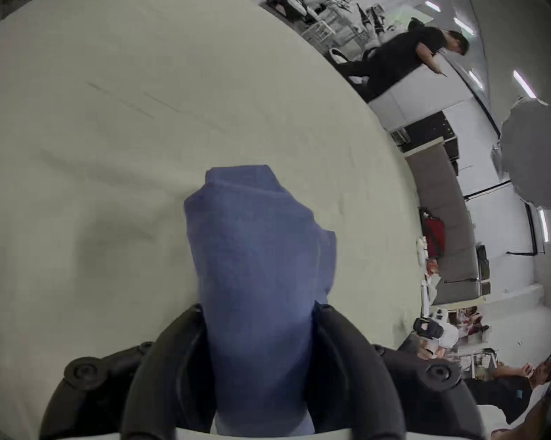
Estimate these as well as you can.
Question: What depth does the camera see the point at <176, 216> at in cm?
Answer: Around 15.5 centimeters.

Question: What depth does the camera see the point at <372, 302> at in cm?
Answer: Around 33.3 centimeters.

Question: What depth does the camera see the point at <385, 147> at in cm?
Answer: Around 76.7 centimeters.

Question: What depth does the camera see the point at <306, 161> at in cm?
Answer: Around 30.4 centimeters.

